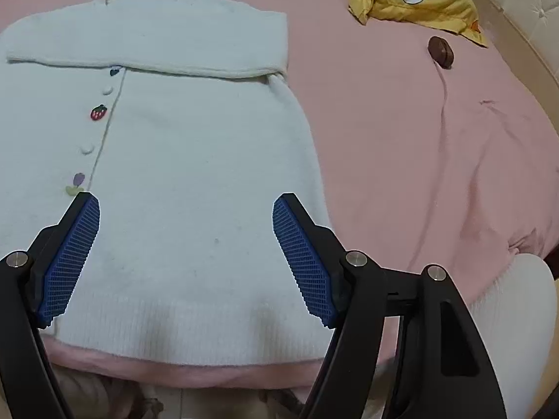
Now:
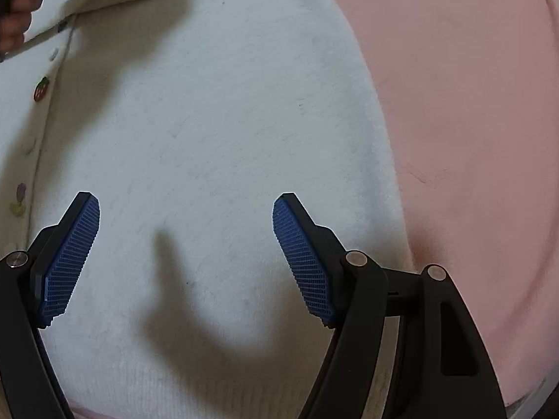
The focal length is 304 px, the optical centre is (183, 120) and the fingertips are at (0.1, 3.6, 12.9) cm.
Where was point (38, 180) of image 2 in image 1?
[95, 173]
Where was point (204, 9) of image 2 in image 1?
[222, 96]
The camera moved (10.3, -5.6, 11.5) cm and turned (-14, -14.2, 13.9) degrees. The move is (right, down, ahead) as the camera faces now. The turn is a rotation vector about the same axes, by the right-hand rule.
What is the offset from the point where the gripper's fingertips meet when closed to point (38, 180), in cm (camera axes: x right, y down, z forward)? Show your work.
Same point in image 1: (95, 173)
Lens distortion: too large to triangulate
Depth ≈ 21.1 cm
Right of the camera ≈ -11.2 cm
Down from the camera ≈ 4.6 cm
Offset = (right, down, depth) - fingertips = (-11.2, 4.6, 21.1) - (0.1, 3.6, 12.9) = (-11.3, 1.0, 8.2) cm
Between the fingers? no
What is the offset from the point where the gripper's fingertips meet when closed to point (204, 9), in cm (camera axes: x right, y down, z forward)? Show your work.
Same point in image 1: (222, 96)
Lens distortion: small
Corrected for the turn = (222, 96) rotated by (14, 14.2, -13.9) degrees = (289, -6)
Disparity in x = 289 - 204 = 85 px
Pixels from centre = 289 - 183 = 106 px
Depth = (focal length × move right - pixels from centre × move ahead) / disparity = (304 × 10.3 - 106 × 11.5) / 85 = (3131.2 - 1219) / 85 = 1912.2 / 85 = 22.5 cm
Right of the camera ≈ 1.6 cm
Down from the camera ≈ -8.7 cm
Offset = (right, down, depth) - fingertips = (1.6, -8.7, 22.5) - (0.1, 3.6, 12.9) = (1.5, -12.3, 9.6) cm
Between the fingers? no
